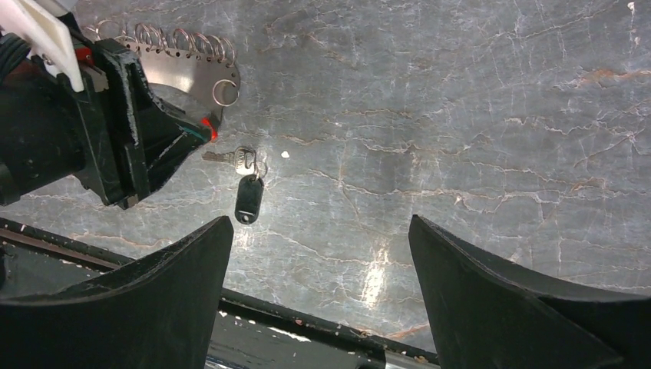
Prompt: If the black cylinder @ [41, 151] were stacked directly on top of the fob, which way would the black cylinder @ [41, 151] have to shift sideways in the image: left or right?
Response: right

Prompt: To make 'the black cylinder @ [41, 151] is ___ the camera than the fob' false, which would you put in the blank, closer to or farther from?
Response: farther from

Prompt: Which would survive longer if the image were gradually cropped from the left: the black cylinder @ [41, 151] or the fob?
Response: the fob

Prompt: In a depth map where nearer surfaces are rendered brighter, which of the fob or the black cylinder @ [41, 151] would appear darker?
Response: the fob

